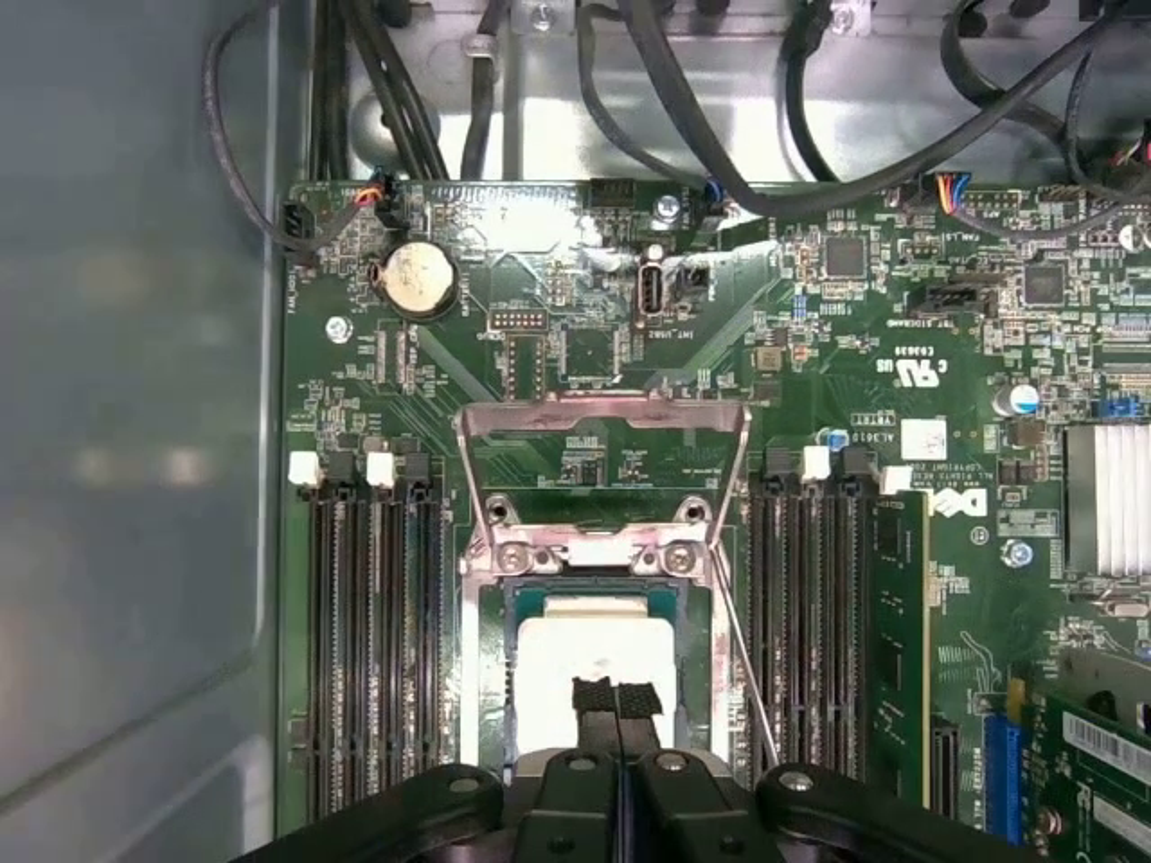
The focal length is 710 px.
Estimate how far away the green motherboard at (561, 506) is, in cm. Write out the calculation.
True size ≈ 22.6 cm
Opposite edges: (283, 506), (1063, 506)
Apparent size = 1063 - 283 = 780 px
Distance = focal length × true size / apparent size = 710 × 22.6 / 780 = 20.6 cm
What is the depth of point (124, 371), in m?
0.140
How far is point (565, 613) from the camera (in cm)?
19.9
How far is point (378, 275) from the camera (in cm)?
20.0
